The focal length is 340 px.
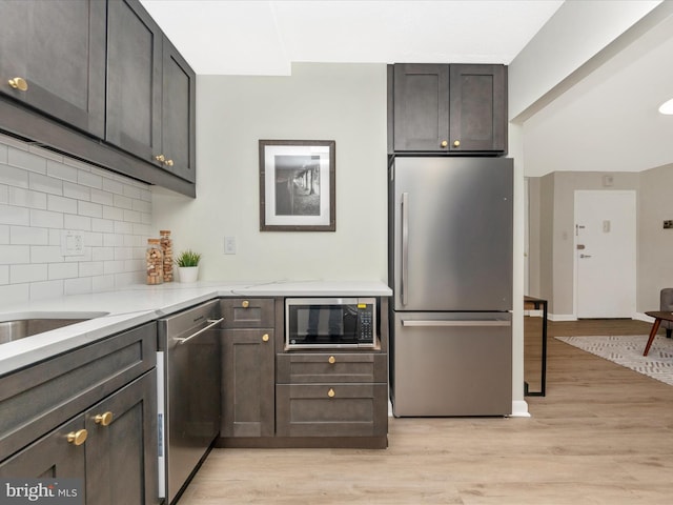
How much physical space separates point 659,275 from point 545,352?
4.17 meters

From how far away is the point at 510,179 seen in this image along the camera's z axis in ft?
7.25

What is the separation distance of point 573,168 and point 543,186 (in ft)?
1.81

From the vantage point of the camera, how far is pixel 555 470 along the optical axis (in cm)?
174

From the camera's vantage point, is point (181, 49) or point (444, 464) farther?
point (181, 49)

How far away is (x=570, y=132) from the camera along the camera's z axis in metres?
4.07

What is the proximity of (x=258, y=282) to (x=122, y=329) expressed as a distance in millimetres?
1154

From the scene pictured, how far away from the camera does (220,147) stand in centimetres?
243

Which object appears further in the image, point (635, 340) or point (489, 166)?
point (635, 340)

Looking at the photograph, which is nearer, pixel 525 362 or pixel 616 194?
pixel 525 362

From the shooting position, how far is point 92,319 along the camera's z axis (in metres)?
1.15

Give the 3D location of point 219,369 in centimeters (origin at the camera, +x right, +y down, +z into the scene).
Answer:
(-63, 63, 184)

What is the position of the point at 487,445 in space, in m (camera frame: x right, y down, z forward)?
(0.87, 1.12, 1.97)

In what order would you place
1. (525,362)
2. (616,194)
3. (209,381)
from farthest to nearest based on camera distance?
(616,194) → (525,362) → (209,381)

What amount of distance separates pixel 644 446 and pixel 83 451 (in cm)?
271

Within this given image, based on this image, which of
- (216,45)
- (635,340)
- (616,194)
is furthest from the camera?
(616,194)

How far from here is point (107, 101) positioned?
141cm

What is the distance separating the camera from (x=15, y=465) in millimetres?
724

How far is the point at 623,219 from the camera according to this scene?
212 inches

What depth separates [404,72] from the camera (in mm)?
2361

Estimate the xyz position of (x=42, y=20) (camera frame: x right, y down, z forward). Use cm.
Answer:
(-95, -75, 110)

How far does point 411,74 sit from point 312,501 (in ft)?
8.45

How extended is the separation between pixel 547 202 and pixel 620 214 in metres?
1.08
